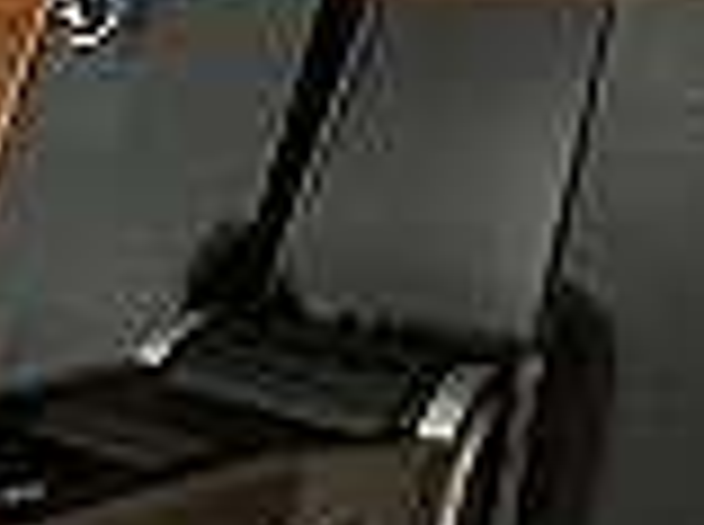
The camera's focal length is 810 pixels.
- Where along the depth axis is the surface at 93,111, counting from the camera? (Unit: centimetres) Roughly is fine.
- 59 centimetres.
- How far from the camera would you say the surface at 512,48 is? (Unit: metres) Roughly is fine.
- 0.50 metres.
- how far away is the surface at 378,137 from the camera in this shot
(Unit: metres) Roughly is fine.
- 0.52 metres.
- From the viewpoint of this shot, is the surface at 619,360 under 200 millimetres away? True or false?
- False.
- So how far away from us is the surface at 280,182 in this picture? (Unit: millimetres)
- 518 millimetres.
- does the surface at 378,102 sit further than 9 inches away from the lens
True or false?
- True.
